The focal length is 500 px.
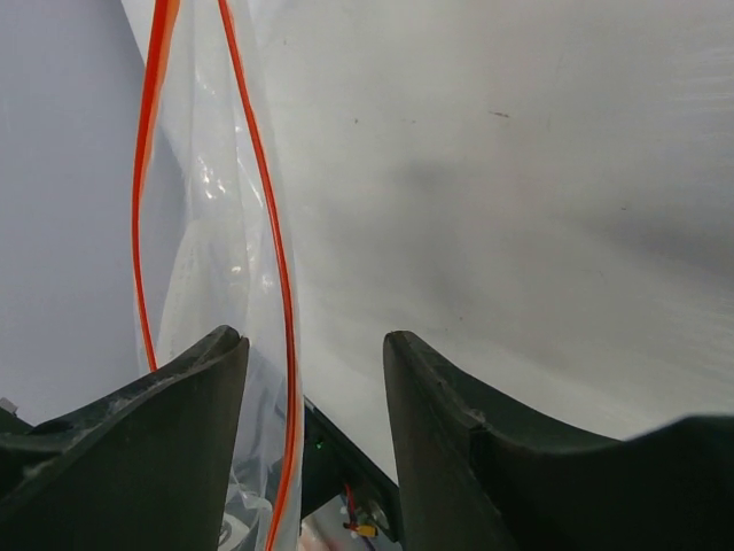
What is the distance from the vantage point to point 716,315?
0.467 feet

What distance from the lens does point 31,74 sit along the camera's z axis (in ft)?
1.693

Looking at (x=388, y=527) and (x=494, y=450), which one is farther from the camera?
(x=388, y=527)

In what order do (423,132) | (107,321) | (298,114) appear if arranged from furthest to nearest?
(107,321) > (298,114) > (423,132)

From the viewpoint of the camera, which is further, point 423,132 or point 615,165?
point 423,132

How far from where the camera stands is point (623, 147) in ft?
0.469

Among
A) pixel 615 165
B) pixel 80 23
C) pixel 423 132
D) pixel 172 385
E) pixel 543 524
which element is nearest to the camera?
pixel 543 524

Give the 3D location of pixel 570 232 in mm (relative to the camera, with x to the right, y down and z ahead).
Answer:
(67, -14, 169)

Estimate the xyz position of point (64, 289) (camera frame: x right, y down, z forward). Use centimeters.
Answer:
(-37.7, 1.8, 58.2)

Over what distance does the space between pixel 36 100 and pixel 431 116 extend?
0.532 meters

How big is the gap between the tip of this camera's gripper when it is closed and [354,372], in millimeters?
249

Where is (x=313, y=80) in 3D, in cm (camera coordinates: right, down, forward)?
(-2.9, -10.3, 26.1)

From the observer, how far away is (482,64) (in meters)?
0.170

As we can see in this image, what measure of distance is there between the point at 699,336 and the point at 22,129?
0.639 metres

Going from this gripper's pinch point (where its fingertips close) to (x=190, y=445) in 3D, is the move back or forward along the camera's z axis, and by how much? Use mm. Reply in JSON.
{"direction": "back", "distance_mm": 64}

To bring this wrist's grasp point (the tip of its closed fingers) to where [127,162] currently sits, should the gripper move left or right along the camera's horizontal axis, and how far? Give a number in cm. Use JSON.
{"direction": "left", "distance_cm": 28.3}

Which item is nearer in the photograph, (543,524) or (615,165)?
(543,524)

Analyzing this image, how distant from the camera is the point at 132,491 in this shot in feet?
0.193

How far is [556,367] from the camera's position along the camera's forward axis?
0.202 m

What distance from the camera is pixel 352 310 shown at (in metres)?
0.343

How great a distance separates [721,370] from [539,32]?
10.9 cm

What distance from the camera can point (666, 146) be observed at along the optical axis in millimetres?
134

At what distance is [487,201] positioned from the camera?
0.194 m

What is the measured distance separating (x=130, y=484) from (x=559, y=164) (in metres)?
0.150

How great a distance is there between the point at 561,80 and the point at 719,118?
0.043 m

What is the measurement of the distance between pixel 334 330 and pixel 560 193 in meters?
0.248

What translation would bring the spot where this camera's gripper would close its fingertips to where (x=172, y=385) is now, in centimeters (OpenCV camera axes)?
(-1.9, 0.3, -6.0)
